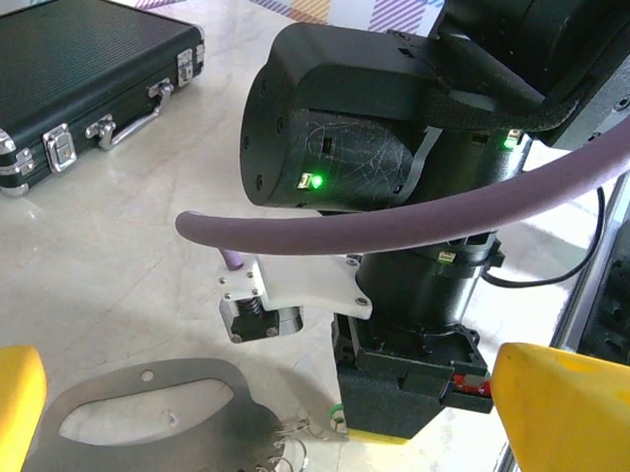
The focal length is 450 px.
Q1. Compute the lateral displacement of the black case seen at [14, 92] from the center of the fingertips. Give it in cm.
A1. Estimate: 21.9 cm left.

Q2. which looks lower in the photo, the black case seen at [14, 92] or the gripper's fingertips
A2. The gripper's fingertips are lower in the photo.

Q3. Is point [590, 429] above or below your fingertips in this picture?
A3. In the picture, point [590, 429] is below the fingertips.

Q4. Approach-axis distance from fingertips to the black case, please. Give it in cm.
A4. Roughly 32.4 cm.

